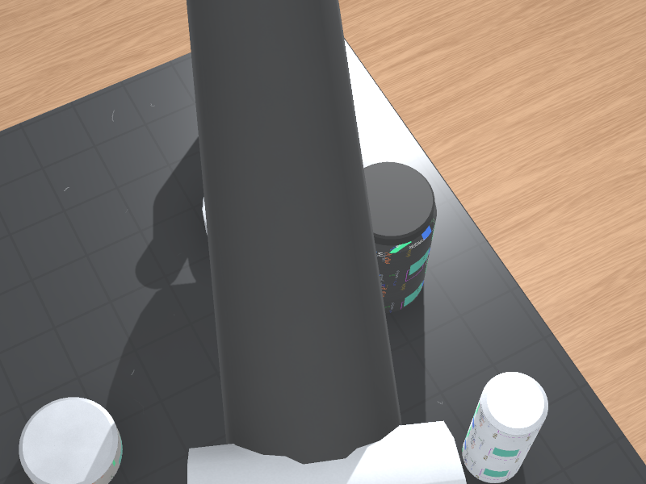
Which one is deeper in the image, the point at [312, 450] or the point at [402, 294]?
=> The point at [402, 294].
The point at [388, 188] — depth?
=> 971 mm.
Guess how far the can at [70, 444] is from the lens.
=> 972 mm.
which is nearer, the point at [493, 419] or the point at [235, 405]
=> The point at [235, 405].
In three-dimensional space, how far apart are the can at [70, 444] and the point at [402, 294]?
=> 323 mm.
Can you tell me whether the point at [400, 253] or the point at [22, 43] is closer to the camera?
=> The point at [400, 253].
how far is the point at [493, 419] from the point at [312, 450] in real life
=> 532 mm.
